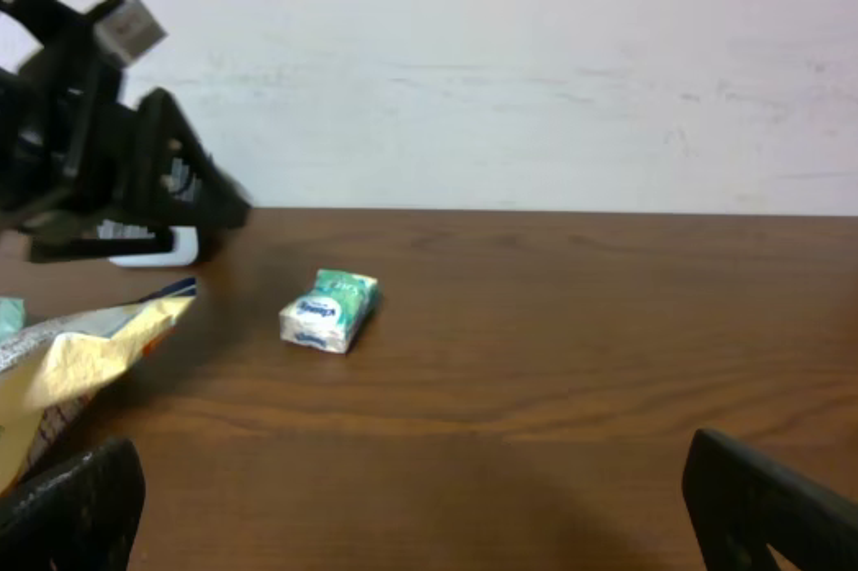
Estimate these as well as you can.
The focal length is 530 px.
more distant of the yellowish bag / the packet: packet
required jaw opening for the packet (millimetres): 52
